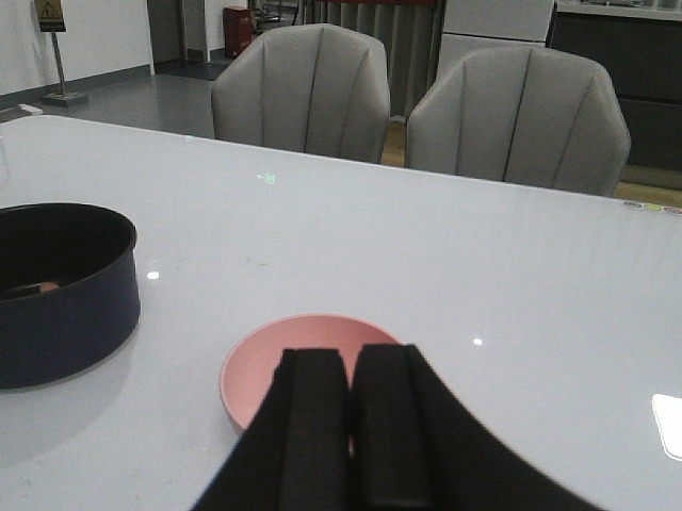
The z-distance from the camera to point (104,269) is 403 millimeters.
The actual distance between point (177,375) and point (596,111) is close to 1004 millimeters.
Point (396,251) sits 643 millimeters from the camera.
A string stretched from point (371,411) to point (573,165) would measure 1158 millimeters.
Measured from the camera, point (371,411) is 96 millimeters away.
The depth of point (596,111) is 1087 millimeters.
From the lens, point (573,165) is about 1127 millimeters away.
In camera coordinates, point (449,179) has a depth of 874 millimeters.
